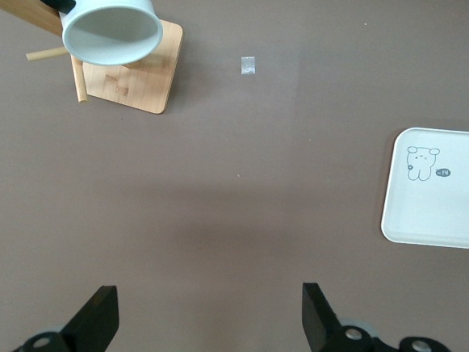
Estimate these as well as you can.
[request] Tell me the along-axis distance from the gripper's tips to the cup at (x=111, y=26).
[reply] The forward distance from the fingertips along the gripper's pointing direction to the cup at (x=111, y=26) is 188 millimeters.
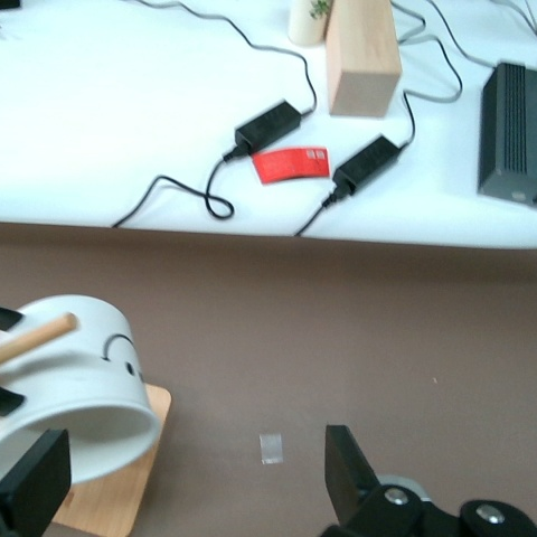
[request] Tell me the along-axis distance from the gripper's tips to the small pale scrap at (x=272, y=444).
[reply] The forward distance from the fingertips along the gripper's pointing direction to the small pale scrap at (x=272, y=444) is 315 millimeters.
